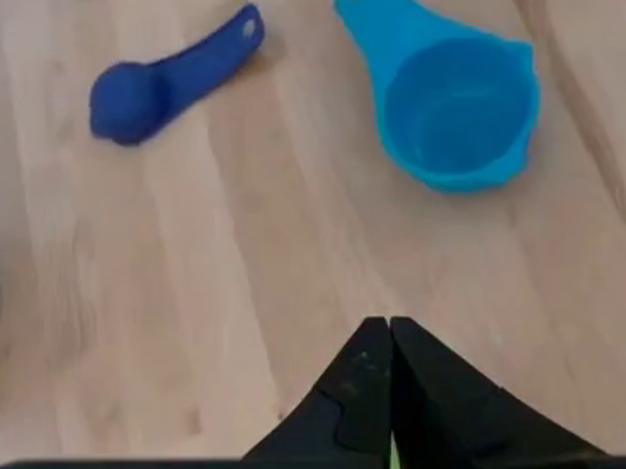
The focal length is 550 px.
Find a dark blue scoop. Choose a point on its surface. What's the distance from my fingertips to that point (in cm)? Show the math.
Where the fingertips would meet: pixel (398, 344), depth ≈ 11.0 cm
Dark blue scoop: pixel (165, 80), depth ≈ 34.2 cm
Forward = object depth − fingertip depth = 34.2 − 11.0 = 23.2 cm
Right of the fingertips ≈ -12.4 cm
Down from the fingertips ≈ -12.4 cm
Distance = √(forward² + right² + down²) = √(23.2² + (-12.4)² + (-12.4)²) = 29.1 cm
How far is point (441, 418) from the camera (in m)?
0.072
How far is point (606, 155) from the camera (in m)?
0.256
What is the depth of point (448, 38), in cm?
24.9
